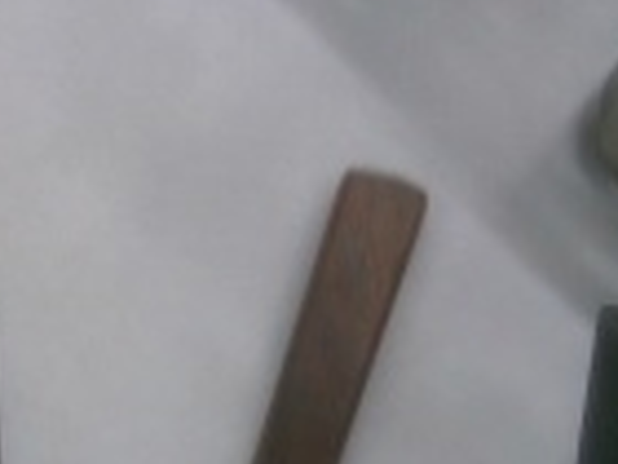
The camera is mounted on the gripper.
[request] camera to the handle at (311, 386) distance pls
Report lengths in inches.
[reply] ~6.8 inches
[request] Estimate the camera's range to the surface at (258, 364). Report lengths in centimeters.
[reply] ~17.8 centimeters
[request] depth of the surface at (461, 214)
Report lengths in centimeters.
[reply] ~18.8 centimeters
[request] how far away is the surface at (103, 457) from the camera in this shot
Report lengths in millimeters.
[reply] ~172 millimeters
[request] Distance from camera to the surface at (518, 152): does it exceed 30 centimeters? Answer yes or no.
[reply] no
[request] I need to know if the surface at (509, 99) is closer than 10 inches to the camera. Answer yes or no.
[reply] yes
